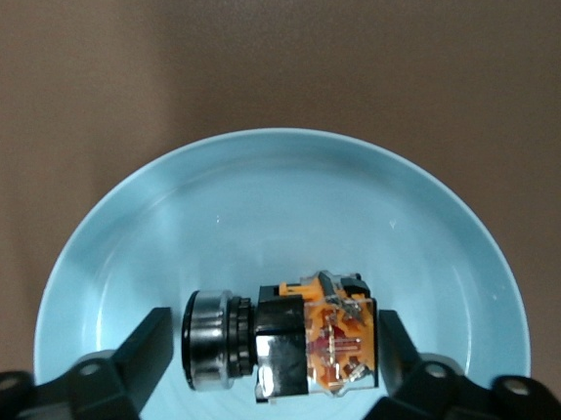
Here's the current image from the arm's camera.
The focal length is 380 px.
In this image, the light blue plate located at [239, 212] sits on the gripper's left.
